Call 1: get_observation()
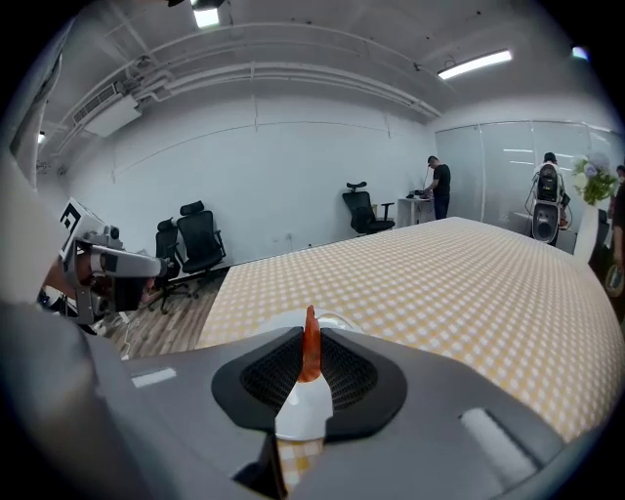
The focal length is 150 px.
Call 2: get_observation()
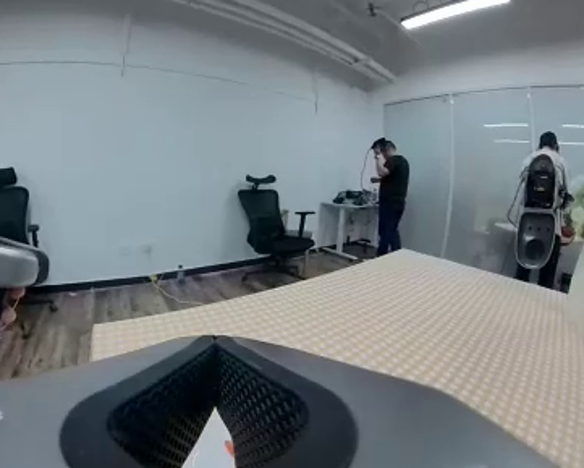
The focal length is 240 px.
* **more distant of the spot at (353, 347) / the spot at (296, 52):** the spot at (296, 52)
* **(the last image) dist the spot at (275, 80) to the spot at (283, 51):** 1.6 ft
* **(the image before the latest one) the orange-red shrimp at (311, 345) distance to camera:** 0.3 ft
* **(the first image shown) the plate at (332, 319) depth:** 0.6 ft
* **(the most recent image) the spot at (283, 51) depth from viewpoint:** 8.8 ft
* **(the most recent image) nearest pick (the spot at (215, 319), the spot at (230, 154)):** the spot at (215, 319)
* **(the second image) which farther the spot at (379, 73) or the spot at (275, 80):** the spot at (379, 73)
